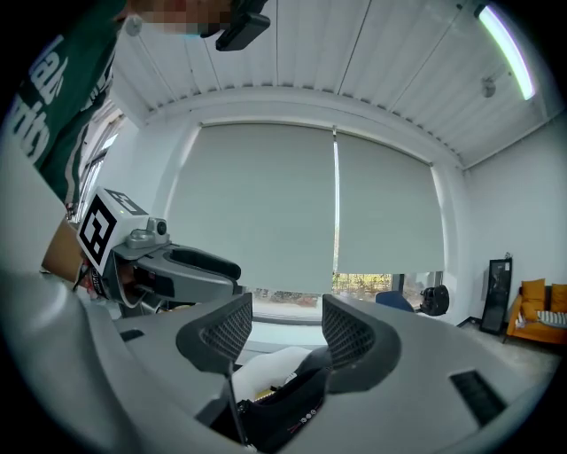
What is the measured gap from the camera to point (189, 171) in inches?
53.76

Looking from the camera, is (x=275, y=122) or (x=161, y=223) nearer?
(x=161, y=223)

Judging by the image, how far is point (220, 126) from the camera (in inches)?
58.86

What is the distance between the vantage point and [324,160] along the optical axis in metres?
1.42

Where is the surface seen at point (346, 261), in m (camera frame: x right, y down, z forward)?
(0.610, 0.337, 1.236)

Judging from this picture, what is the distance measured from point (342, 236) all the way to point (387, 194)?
84.7 centimetres

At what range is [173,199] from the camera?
1.30 m

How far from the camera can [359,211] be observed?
4.361 feet

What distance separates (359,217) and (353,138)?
112.5cm

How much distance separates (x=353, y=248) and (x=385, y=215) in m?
0.59

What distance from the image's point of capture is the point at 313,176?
138.1cm

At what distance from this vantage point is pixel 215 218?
50.27 inches

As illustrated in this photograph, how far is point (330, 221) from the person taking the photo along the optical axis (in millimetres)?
1300

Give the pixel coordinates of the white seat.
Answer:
(266,367)

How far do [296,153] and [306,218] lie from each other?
77.7cm

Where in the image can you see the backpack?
[288,400]

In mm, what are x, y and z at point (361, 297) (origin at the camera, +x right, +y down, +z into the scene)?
(895, 822, 1333)

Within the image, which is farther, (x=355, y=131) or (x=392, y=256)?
(x=355, y=131)

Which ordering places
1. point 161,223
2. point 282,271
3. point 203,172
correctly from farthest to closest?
point 203,172, point 282,271, point 161,223
